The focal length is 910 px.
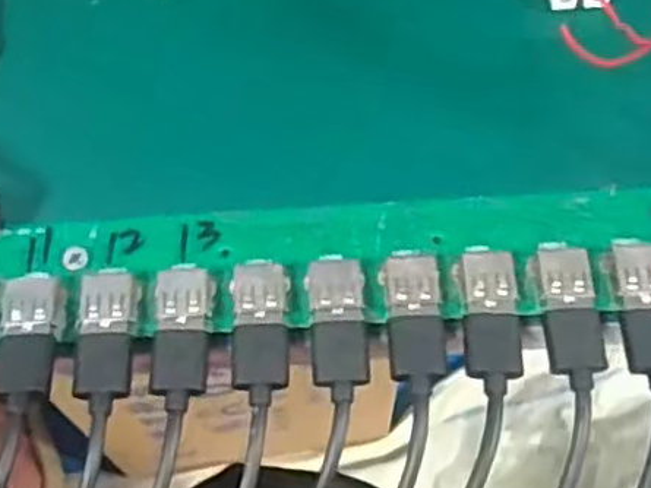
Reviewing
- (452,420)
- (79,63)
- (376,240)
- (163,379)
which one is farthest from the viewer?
(452,420)

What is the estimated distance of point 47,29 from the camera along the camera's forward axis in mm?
284

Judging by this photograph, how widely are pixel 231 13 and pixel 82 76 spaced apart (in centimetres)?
5.2

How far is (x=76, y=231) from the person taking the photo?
9.81 inches

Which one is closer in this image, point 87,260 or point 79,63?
point 87,260

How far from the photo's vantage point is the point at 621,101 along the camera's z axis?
0.273 m

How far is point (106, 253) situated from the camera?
0.246m

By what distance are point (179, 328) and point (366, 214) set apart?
0.061m

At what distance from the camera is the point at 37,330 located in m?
0.229

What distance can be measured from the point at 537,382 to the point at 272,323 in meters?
0.777

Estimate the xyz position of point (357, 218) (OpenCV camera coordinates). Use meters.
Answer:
(0.009, -0.007, 0.251)

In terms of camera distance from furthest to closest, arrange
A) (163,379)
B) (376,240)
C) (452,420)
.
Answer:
1. (452,420)
2. (376,240)
3. (163,379)

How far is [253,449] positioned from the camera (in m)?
0.221

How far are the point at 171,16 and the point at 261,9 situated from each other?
0.029 m

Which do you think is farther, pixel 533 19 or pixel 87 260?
pixel 533 19

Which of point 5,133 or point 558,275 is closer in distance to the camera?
point 558,275

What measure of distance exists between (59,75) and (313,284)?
110mm

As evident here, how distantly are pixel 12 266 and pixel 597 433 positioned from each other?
80.0 centimetres

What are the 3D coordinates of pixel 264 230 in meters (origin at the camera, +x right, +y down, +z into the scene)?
(-0.017, -0.004, 0.250)

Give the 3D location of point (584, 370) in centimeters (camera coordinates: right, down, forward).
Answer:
(6.5, 3.2, 23.0)

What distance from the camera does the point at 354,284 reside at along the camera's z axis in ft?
0.772

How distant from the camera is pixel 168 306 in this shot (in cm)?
23.3

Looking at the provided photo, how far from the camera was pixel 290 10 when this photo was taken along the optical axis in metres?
0.295
